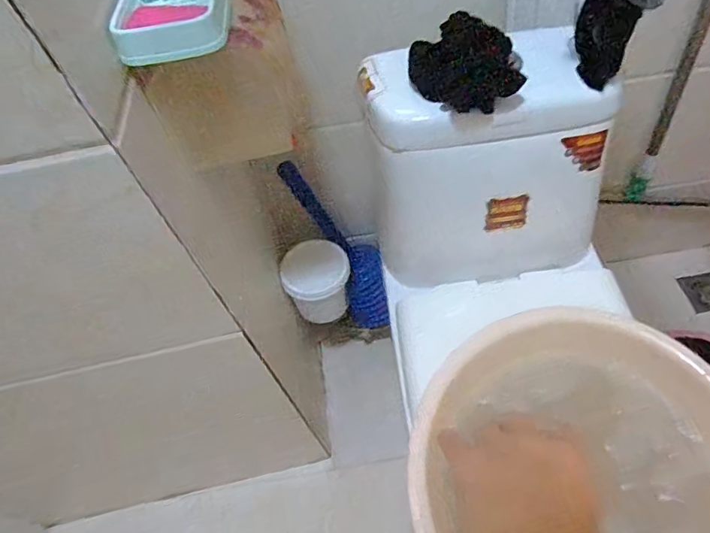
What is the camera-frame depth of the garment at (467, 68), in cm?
59.7
